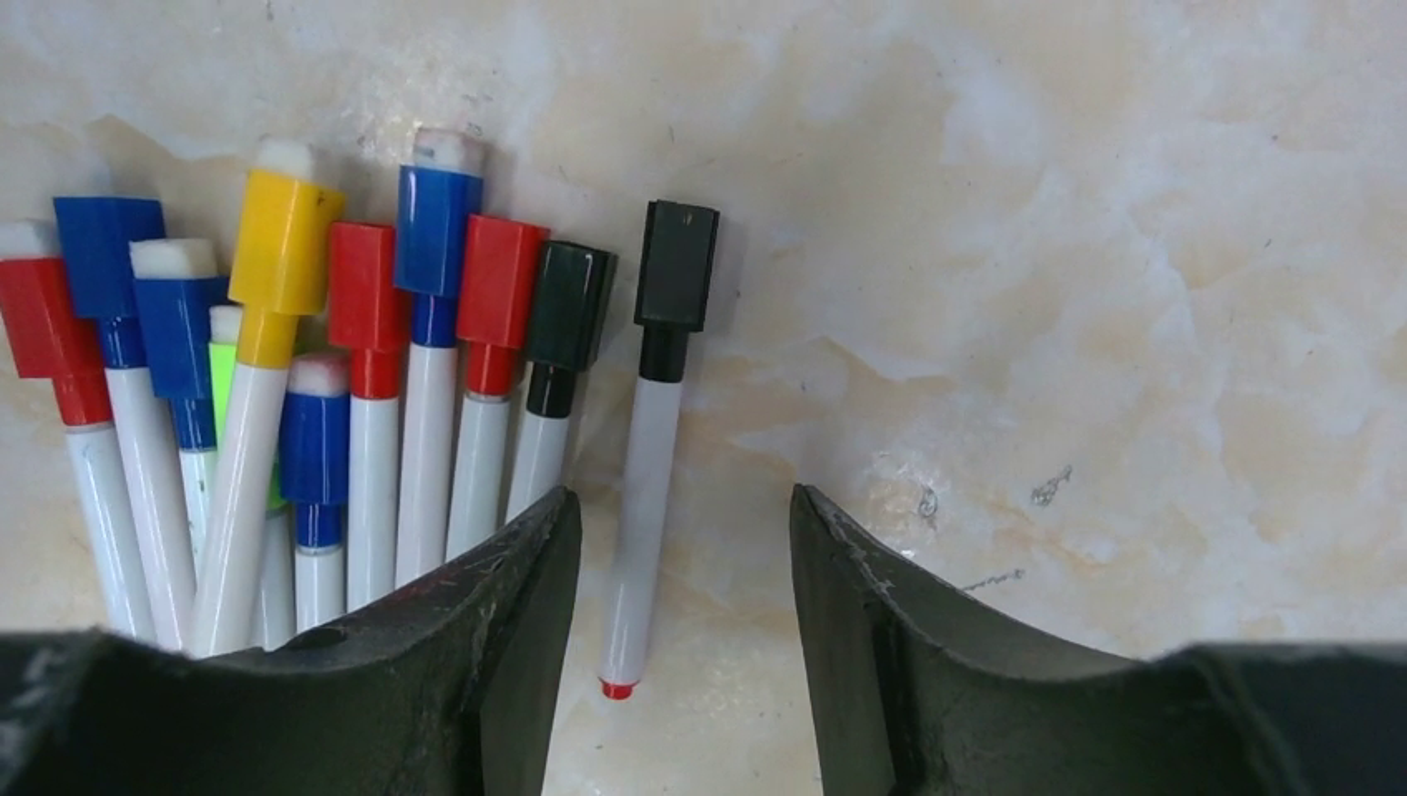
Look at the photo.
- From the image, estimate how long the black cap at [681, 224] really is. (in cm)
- 2.2 cm.
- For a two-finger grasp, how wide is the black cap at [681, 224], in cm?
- 1.3 cm.
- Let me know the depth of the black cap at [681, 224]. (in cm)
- 12.9 cm.
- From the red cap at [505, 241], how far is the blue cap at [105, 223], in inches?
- 3.0 in.
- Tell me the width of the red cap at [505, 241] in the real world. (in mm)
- 13 mm.
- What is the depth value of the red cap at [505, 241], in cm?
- 13.0 cm.
